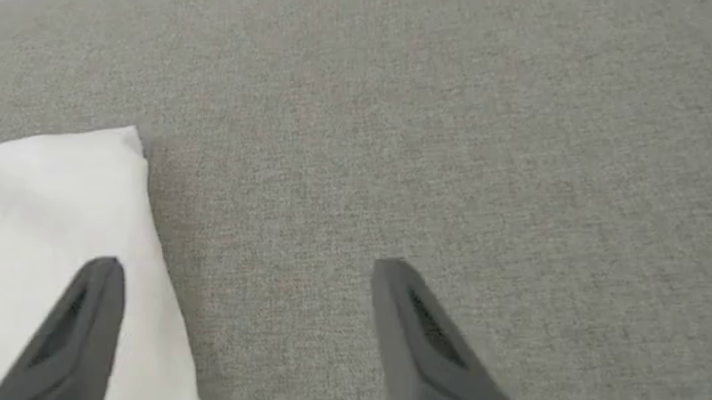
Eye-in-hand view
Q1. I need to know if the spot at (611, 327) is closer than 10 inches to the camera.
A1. Yes

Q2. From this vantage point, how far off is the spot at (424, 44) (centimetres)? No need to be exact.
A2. ~31 centimetres

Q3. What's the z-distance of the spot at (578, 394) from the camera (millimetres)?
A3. ~195 millimetres

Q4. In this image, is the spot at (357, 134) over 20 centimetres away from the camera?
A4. Yes

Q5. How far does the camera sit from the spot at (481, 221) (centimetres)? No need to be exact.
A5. ~24 centimetres

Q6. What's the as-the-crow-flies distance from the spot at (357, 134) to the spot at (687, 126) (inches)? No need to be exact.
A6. ~5 inches

